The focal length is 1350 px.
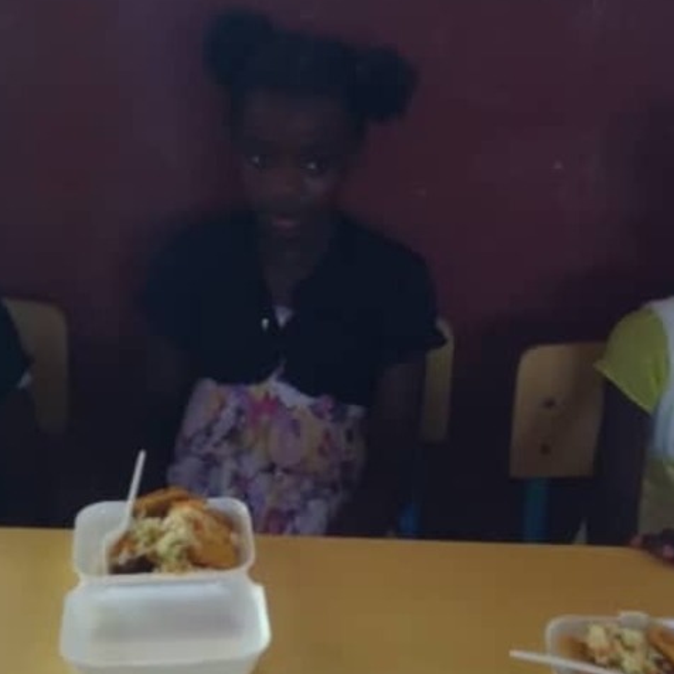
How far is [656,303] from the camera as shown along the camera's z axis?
1.61m

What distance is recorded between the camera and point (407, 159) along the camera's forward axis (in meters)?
1.68

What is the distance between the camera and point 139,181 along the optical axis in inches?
66.4

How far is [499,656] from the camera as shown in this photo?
1.09 m

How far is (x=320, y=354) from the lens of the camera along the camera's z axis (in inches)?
63.9

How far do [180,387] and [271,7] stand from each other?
1.55 ft

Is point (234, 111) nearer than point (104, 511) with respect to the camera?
No

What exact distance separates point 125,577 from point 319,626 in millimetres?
163

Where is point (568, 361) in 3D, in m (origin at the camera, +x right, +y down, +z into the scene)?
(0.28, 0.03, 1.67)

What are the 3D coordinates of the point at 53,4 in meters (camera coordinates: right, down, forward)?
(-0.34, -0.40, 1.59)

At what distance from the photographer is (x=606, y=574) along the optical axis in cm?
121

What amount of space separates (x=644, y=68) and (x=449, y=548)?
0.71m

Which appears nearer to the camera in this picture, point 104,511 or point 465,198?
point 104,511

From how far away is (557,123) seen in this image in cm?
167

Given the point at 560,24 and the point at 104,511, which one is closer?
the point at 104,511

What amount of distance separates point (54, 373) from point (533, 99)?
68 centimetres

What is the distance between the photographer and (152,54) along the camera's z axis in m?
1.62

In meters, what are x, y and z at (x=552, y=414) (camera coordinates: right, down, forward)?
(0.27, 0.10, 1.69)

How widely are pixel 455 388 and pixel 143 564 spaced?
30.7 inches

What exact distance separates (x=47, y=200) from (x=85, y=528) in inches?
24.9

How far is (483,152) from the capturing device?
5.51 ft
